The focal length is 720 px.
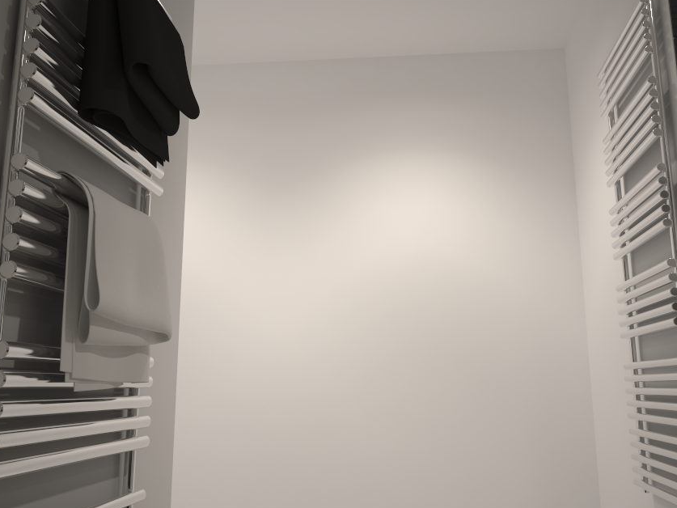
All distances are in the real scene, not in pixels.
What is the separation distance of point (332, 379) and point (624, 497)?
1.12 m

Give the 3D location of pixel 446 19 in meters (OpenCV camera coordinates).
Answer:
(0.42, -0.91, 2.74)

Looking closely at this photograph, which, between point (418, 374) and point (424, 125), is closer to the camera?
point (418, 374)

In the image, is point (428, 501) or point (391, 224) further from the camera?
point (391, 224)

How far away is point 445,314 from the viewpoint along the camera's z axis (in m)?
2.83

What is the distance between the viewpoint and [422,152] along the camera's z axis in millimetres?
2959

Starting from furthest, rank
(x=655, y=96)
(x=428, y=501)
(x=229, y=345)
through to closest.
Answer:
1. (x=229, y=345)
2. (x=428, y=501)
3. (x=655, y=96)

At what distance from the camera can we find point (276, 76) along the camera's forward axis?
310 centimetres

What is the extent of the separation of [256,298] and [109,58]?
1934mm

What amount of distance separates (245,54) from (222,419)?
1.51 metres

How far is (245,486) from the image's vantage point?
9.20 ft

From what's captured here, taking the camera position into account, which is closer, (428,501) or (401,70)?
(428,501)

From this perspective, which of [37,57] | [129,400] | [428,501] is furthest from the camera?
[428,501]

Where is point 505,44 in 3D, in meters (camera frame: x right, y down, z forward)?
(0.70, -0.87, 2.94)

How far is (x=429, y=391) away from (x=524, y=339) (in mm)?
419

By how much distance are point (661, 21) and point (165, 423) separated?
5.04 feet

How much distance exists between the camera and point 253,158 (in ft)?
9.98

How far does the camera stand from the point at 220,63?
313 centimetres

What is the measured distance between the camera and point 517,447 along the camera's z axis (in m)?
2.71

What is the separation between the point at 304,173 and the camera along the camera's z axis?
3.00 metres

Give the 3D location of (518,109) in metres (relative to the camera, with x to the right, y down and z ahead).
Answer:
(0.75, -0.60, 2.94)

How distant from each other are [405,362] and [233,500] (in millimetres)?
840

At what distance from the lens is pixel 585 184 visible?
269cm
